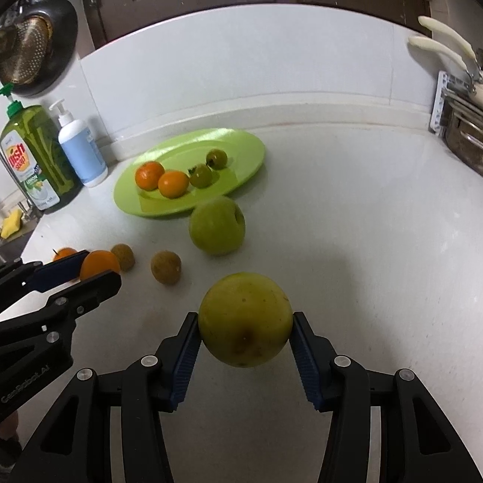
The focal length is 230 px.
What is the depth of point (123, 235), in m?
0.246
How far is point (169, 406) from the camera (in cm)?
6.1
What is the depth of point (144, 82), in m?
0.290
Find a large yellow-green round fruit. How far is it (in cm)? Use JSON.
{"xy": [245, 314], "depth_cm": 9.4}
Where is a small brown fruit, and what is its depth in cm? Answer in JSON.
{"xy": [166, 263], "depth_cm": 18.0}
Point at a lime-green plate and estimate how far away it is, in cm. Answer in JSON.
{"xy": [182, 151], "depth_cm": 34.2}
